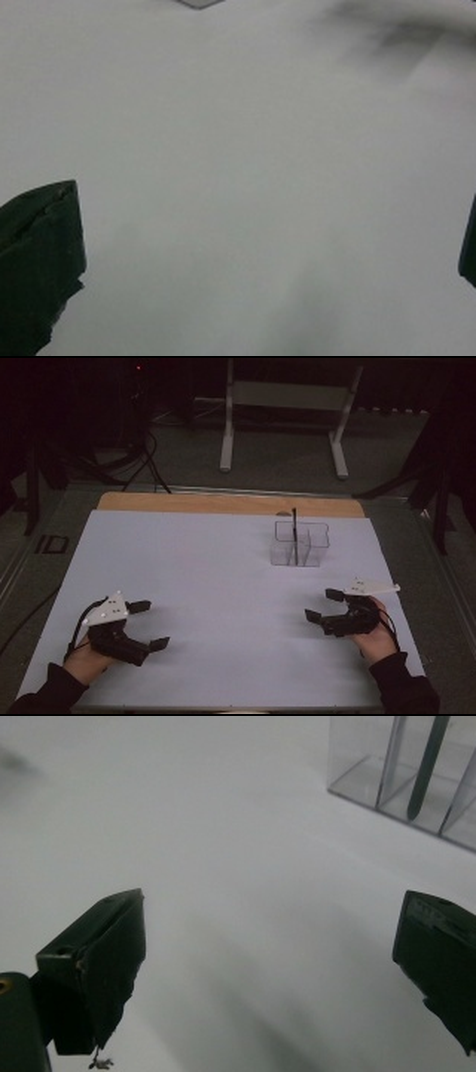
What's the depth to the point at (87, 329) in centimeters? Use a full sentence.
Answer:
The camera is separated from the point at (87, 329) by 14.8 centimeters.
Find the distance between the point at (87, 329) and the point at (366, 82). Use centimeters. Use a full sentence.
Answer:
The distance from the point at (87, 329) to the point at (366, 82) is 26.9 centimeters.
Please report the distance between the lens and the point at (165, 7). Use centimeters. Use a full sentence.
Answer:
The camera is separated from the point at (165, 7) by 36.1 centimeters.
Quick one: depth of the point at (202, 85) in centimeters? Tell me briefly.
Answer:
The point at (202, 85) is at a depth of 27.7 centimeters.
Quick one: depth of the point at (303, 284) in centimeters? Use a full sentence.
Answer:
The photo places the point at (303, 284) at a depth of 17.6 centimeters.
